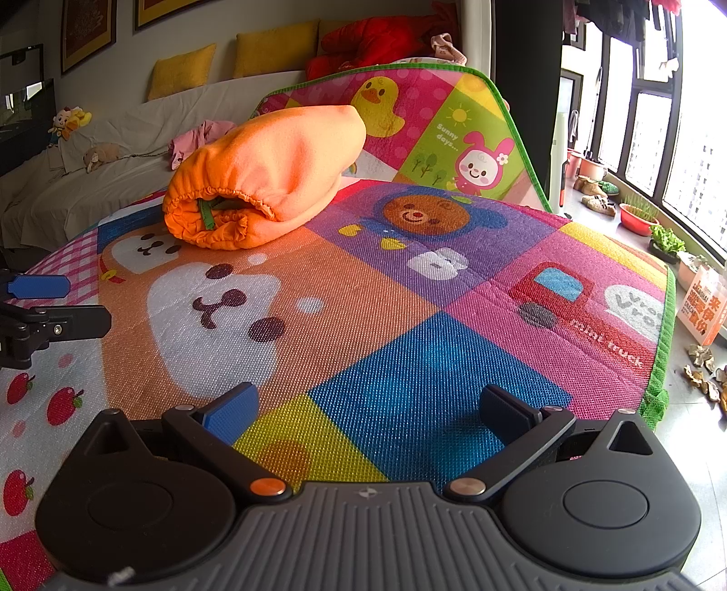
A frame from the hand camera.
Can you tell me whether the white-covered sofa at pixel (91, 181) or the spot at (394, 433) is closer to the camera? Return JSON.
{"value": "spot at (394, 433)"}
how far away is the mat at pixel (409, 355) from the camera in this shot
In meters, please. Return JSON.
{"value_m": 0.178}
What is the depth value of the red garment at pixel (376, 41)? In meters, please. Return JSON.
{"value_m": 0.831}
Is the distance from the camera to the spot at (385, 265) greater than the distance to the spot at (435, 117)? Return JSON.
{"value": false}
